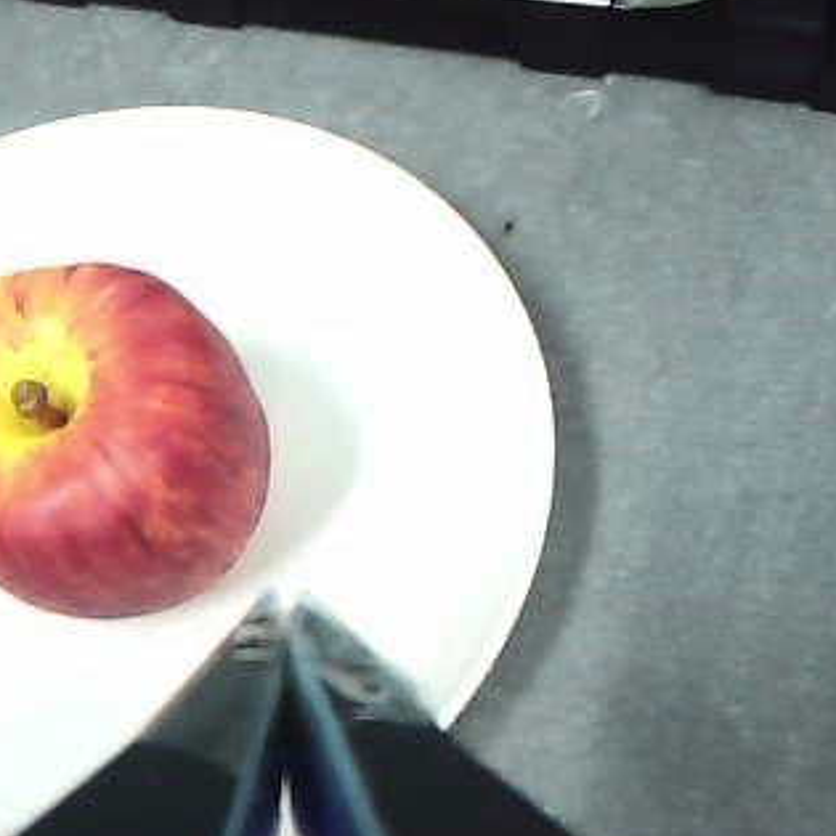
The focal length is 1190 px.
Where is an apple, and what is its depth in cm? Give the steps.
Position in the image: (88, 428)
Edges: (88, 264), (88, 614)
Size in the image = 614 - 264 = 350 px
True size ≈ 6.8 cm
Distance from the camera = focal length · true size / size in the image = 1190 · 6.8 / 350 = 23.1 cm
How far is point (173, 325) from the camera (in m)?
0.225
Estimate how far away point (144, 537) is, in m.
0.218
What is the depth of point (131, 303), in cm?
22.6
